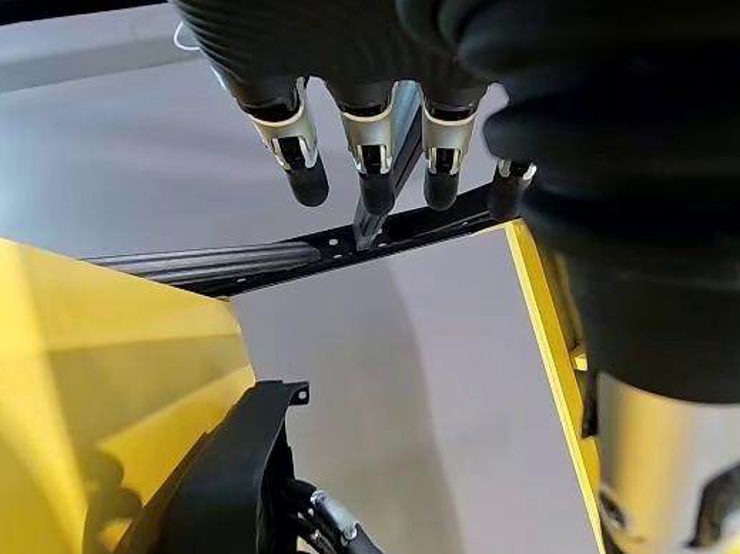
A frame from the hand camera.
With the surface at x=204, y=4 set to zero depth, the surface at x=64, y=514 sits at 5.6 cm.
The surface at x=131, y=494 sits 17.4 cm from the camera.
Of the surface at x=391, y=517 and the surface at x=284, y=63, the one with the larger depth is the surface at x=391, y=517.
